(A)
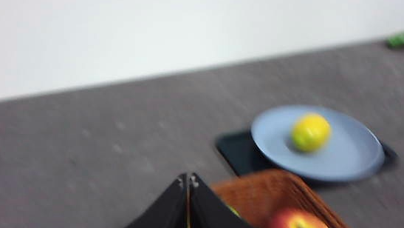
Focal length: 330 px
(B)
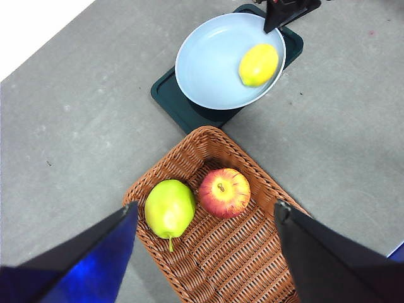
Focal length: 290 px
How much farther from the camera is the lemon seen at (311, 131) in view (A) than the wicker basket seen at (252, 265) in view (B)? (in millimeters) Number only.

122

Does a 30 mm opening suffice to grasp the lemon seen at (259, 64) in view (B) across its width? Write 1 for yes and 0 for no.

0

